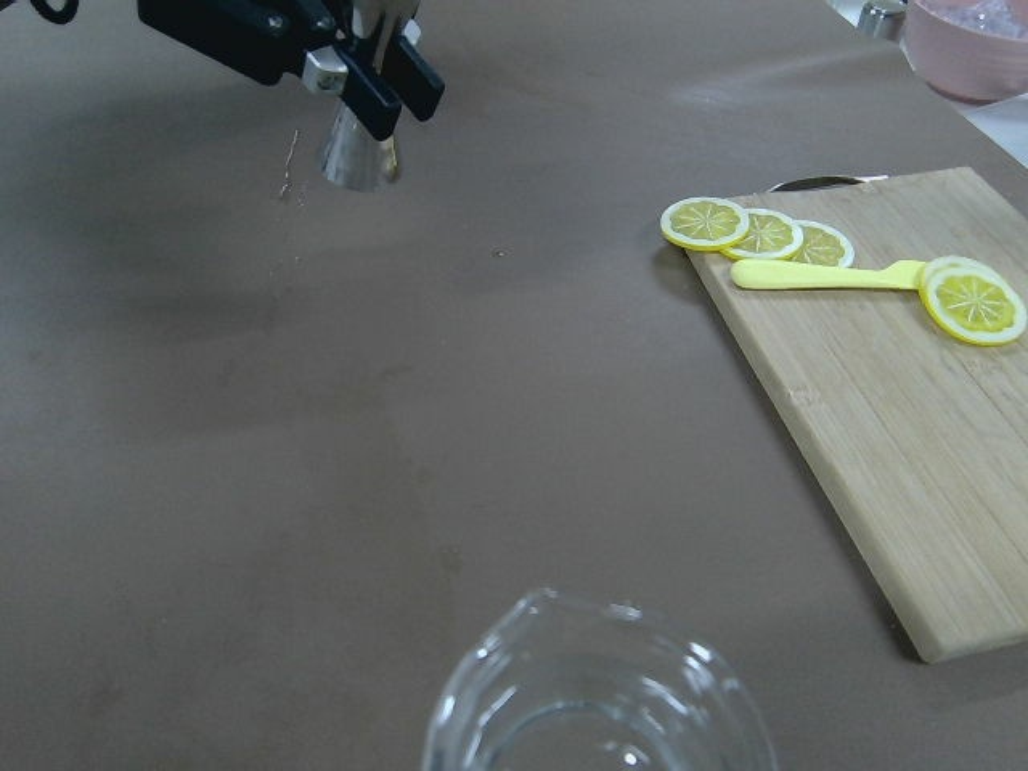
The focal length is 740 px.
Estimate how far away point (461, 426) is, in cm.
41.4
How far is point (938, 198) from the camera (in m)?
0.534
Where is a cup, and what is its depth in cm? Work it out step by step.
Pixel: (575, 683)
Endpoints: (448, 680), (739, 680)
Size in the image = 739 - 448 = 291 px
Real size: about 12.5 cm
Distance = focal length * real size / size in the image = 740 * 12.5 / 291 = 31.8 cm
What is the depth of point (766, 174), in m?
0.584
